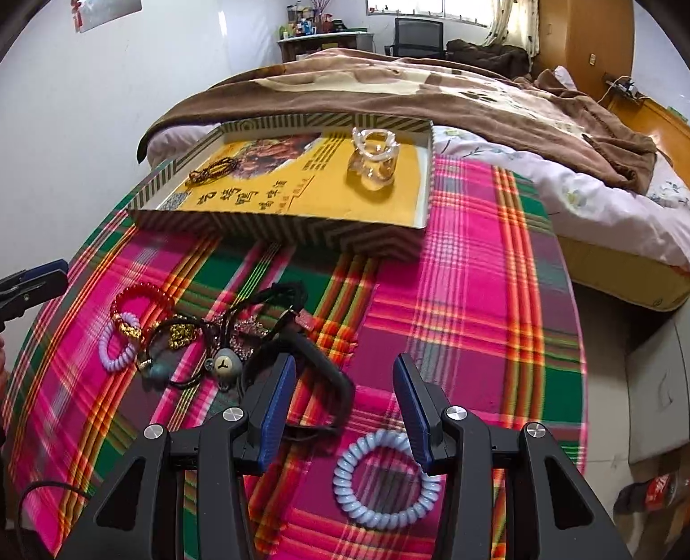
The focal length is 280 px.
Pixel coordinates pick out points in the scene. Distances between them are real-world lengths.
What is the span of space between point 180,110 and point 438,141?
727mm

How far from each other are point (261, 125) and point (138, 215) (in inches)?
9.12

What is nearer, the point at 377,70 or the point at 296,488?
the point at 296,488

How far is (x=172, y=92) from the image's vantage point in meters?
1.09

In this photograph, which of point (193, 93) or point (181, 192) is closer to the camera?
point (181, 192)

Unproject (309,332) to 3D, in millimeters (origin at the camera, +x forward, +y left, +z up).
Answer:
(166, 22, -32)

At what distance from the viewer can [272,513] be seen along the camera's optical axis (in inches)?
3.99

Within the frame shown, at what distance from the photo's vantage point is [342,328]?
17.1 cm

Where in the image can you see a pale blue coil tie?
(386, 477)

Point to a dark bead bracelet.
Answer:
(211, 170)

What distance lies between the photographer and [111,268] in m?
0.23

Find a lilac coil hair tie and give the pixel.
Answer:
(115, 349)

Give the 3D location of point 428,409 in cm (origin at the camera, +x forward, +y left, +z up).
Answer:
(7.7, -2.7, -4.0)

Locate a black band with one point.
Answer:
(321, 369)

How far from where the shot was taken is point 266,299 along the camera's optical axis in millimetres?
186

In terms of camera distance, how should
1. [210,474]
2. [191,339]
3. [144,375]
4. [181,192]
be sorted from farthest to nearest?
[181,192], [191,339], [144,375], [210,474]

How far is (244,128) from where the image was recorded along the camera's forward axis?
374 millimetres

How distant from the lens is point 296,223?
195 mm

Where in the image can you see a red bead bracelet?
[140, 300]

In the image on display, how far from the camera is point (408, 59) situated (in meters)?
1.25

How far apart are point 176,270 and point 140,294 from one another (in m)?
0.04

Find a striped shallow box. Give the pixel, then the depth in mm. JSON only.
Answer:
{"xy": [299, 235], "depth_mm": 206}

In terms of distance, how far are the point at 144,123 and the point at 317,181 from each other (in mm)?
1487
